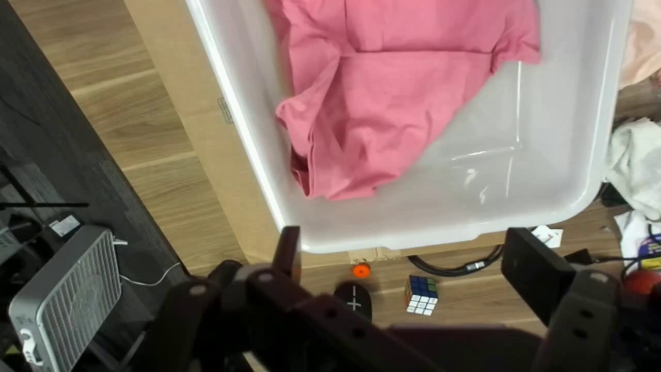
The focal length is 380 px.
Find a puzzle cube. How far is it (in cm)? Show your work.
Pixel: (421, 285)
Opposite edges: (418, 313), (424, 277)
Size in the image = sqrt((424 - 418)**2 + (313 - 277)**2) = 36 px
True size ~ 8.0 cm
Depth = focal length * true size / size in the image = 380 * 8.0 / 36 = 84.4 cm
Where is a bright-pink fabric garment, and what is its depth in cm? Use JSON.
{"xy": [393, 60], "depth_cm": 33.3}
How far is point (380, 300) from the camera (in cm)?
91.9
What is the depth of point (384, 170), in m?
0.38
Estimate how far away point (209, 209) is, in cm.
80.9
